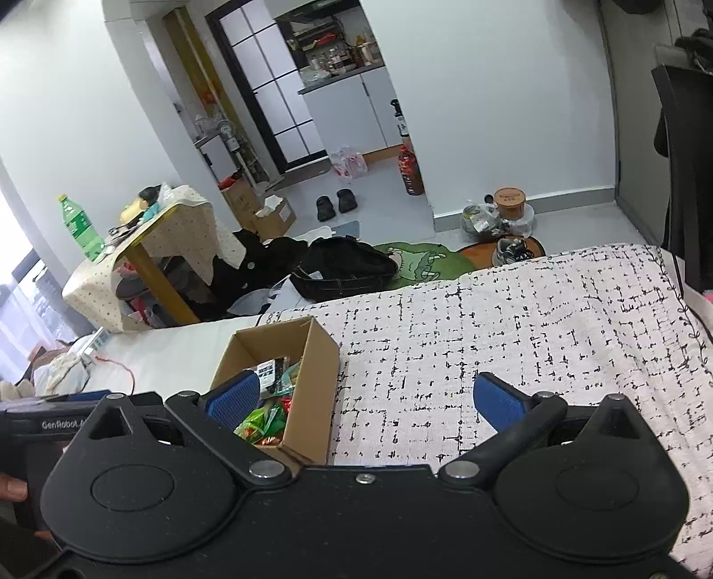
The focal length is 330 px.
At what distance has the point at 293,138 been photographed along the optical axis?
296.0cm

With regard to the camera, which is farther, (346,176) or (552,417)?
(346,176)

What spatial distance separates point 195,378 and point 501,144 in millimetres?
1356

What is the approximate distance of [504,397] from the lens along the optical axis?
100mm

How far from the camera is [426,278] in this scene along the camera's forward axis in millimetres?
1285

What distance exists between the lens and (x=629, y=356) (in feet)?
0.973

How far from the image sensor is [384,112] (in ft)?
7.318

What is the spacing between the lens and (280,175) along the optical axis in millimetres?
3170

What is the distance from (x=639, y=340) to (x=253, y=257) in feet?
5.008

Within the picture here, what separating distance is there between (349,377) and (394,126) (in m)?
2.299

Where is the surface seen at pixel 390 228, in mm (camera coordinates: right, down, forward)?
(127, -330, 1674)

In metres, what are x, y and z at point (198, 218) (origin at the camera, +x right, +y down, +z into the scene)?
(-0.601, -0.270, 1.071)

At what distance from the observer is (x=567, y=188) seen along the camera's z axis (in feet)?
4.123

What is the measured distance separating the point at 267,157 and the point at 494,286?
3.136 m

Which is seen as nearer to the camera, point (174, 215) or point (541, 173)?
point (174, 215)

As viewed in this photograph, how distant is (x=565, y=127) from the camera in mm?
1073

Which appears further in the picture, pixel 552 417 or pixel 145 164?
pixel 145 164

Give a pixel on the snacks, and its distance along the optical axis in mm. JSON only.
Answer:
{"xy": [263, 421], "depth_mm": 414}
